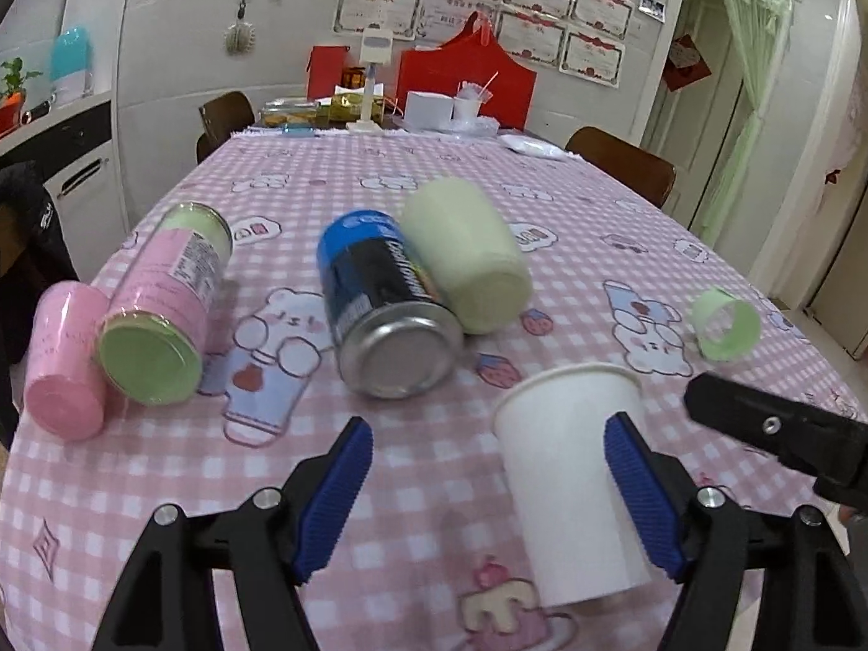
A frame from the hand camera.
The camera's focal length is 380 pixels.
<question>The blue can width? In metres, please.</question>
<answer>0.055</answer>
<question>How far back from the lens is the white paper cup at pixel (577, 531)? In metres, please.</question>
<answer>0.114</answer>
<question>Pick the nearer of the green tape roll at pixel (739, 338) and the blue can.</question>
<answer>blue can</answer>
